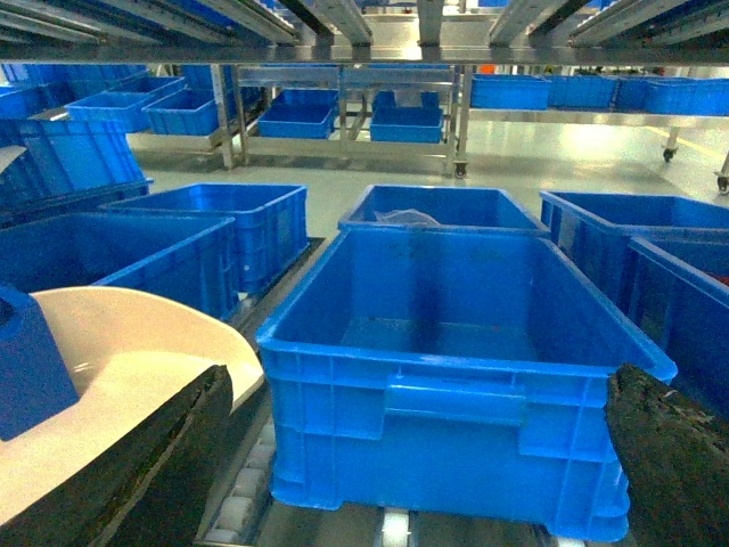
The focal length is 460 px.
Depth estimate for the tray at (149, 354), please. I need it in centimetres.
About 34.5 centimetres

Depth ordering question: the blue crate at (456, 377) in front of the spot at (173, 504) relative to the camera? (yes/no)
No

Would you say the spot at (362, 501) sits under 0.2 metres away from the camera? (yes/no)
No

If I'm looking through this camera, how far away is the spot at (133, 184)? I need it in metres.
About 1.170 metres

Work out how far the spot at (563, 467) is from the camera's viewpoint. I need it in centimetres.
About 35.6 centimetres

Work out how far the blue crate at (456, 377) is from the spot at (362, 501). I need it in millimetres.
About 156 millimetres

